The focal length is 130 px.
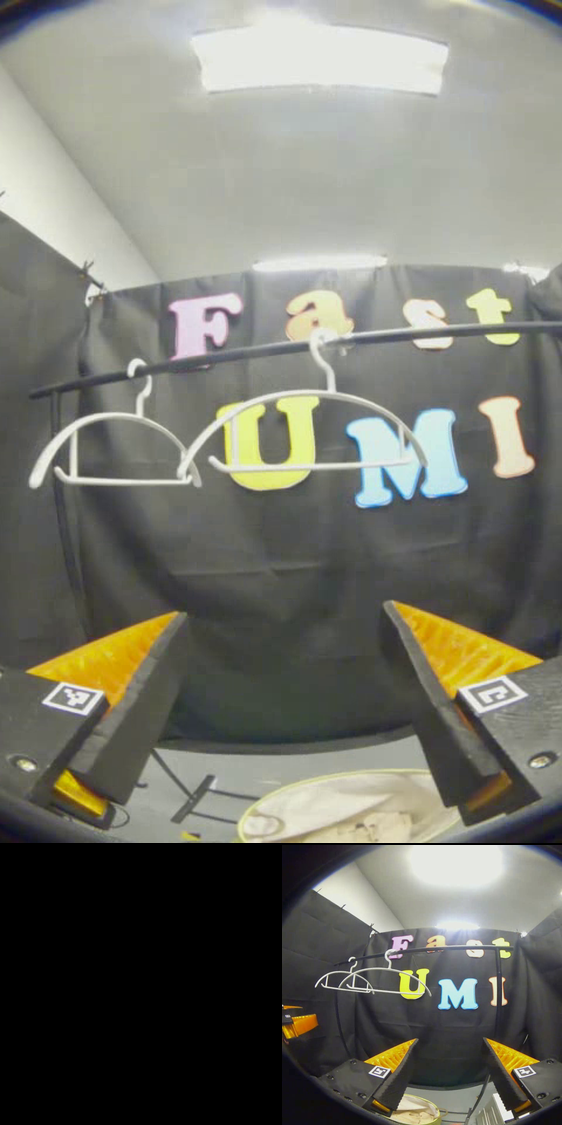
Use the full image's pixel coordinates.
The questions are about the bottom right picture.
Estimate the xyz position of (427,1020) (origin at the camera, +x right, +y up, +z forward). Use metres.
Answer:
(0.039, -0.310, 0.945)

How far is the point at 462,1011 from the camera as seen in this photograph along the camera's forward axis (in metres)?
0.909

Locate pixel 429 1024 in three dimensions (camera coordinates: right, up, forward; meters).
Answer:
(0.049, -0.347, 0.931)

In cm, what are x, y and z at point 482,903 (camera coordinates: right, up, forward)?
(97.1, 171.6, 159.4)

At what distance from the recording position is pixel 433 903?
1.908m

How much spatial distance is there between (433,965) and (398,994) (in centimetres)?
42.7

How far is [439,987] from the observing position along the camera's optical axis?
1.033m

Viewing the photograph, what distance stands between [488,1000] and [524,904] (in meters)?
2.136

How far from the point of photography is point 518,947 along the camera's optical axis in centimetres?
89.3

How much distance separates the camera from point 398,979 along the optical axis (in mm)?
1149

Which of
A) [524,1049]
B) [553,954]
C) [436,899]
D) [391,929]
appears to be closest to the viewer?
[553,954]

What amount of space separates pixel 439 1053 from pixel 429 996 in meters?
0.548

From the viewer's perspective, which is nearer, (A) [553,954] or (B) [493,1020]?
(A) [553,954]

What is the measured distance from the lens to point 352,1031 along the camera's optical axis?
100.9 centimetres

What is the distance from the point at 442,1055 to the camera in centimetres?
83.6

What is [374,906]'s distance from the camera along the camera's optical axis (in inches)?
74.38

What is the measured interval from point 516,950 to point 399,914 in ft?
8.438

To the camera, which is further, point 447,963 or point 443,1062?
point 447,963

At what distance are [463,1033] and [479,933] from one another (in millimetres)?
1109

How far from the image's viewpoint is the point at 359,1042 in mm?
1028

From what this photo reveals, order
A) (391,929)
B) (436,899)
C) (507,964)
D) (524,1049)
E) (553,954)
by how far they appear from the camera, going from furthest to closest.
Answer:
(391,929) → (436,899) → (507,964) → (524,1049) → (553,954)

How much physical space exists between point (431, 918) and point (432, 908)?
1.175ft

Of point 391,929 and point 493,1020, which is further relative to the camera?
point 391,929
